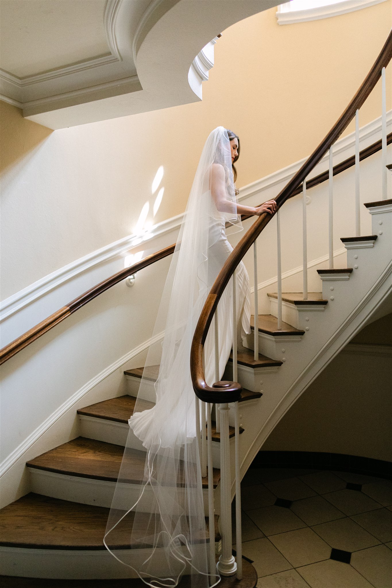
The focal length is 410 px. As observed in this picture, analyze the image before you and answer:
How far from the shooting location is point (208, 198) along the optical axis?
2.36 metres

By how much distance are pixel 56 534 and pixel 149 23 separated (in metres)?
2.24

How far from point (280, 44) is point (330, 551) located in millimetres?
3923

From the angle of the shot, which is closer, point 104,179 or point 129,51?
point 129,51

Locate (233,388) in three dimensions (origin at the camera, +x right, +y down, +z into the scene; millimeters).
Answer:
(144, 361, 1559)

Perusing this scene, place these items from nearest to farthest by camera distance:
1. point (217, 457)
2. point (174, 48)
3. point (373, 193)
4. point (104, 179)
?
point (174, 48) → point (217, 457) → point (104, 179) → point (373, 193)

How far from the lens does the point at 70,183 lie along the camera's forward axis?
2.59 meters

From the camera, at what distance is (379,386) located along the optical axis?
3479 millimetres

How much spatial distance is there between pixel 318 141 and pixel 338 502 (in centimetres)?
294

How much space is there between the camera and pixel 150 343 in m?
2.23

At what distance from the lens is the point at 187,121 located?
338 cm

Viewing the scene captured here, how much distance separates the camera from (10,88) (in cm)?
211

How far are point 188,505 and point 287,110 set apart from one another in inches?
128

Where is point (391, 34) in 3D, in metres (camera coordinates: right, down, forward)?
(1.09, -1.45, 2.29)

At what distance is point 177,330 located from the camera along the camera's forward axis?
220 centimetres

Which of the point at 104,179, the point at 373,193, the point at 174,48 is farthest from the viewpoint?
the point at 373,193

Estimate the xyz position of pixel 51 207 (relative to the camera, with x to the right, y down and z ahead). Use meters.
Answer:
(-0.88, -0.53, 2.47)

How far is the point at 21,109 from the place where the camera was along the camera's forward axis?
2.26 meters

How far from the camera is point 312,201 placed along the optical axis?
11.5ft

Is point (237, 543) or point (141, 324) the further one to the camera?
point (141, 324)

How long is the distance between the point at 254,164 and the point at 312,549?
2.93m

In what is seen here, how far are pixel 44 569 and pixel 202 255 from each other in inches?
67.1

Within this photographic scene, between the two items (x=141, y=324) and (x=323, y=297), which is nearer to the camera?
(x=323, y=297)
